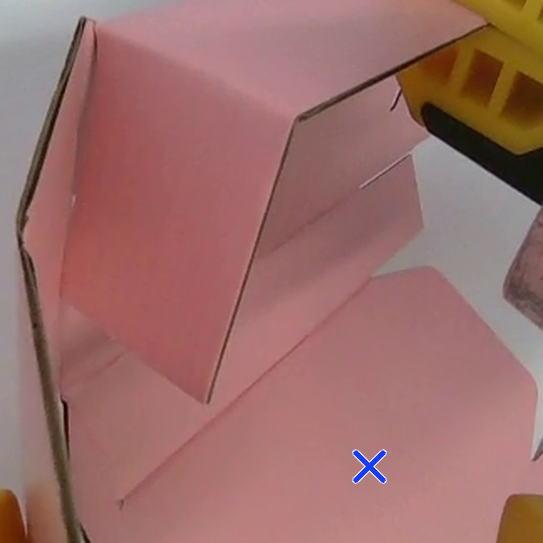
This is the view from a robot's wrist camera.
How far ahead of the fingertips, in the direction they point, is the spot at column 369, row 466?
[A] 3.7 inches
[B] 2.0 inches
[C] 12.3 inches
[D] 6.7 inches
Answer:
[A]
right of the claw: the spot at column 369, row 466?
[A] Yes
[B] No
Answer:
[A]
